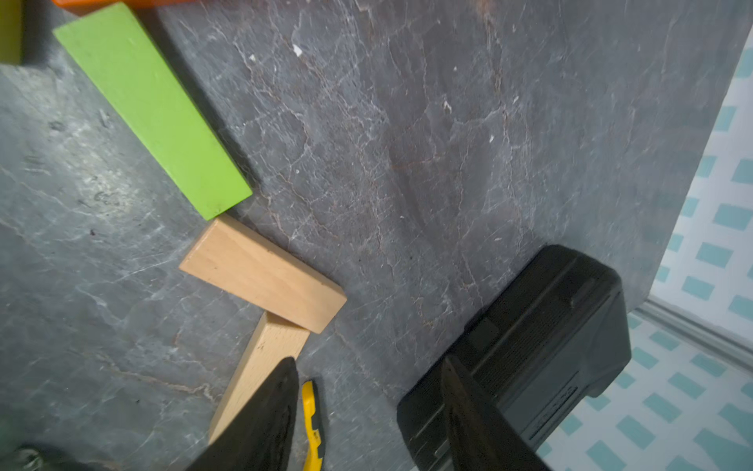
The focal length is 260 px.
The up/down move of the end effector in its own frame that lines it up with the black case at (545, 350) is 9.6 centimeters down.
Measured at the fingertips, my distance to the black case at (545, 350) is 19.8 centimeters.
